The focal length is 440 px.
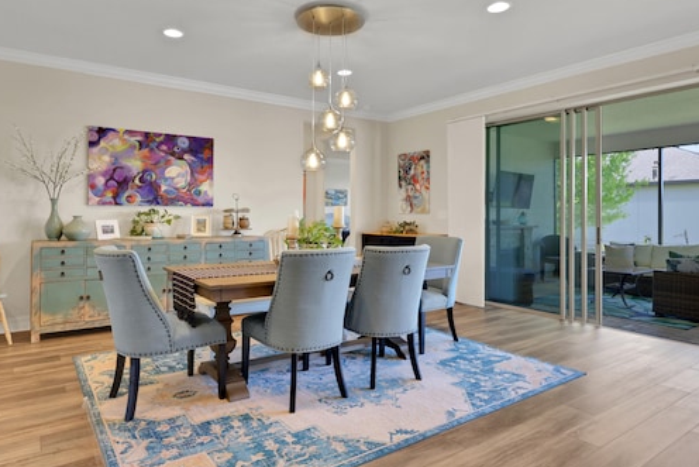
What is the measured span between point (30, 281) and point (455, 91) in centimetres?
511

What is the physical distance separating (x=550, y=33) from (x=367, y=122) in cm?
334

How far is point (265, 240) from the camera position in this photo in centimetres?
513

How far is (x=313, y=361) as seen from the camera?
11.5ft

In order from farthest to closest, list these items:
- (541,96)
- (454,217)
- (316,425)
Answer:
(454,217), (541,96), (316,425)

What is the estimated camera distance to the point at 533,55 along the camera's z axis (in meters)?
4.30

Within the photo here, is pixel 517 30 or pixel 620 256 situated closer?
pixel 517 30

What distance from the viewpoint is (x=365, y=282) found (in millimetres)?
2939

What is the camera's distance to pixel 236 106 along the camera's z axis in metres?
5.38

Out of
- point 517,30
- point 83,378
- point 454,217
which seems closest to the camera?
point 83,378

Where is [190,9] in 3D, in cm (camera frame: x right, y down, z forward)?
(-119, -168, 317)

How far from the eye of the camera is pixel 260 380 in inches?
122

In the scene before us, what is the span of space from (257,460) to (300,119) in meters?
4.69

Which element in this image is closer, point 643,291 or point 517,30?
point 517,30

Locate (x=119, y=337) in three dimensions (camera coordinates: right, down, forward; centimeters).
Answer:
(-131, 59, 246)

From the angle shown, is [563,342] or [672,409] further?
[563,342]

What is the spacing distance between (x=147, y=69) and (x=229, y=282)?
3093 mm

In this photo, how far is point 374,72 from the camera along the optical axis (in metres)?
4.73

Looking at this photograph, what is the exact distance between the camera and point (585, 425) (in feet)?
8.45

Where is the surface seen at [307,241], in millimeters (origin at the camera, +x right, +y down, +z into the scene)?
(-293, 54, 3054)

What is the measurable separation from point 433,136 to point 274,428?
479 centimetres

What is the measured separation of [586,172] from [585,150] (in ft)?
0.88

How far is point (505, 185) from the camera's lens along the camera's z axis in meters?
5.58
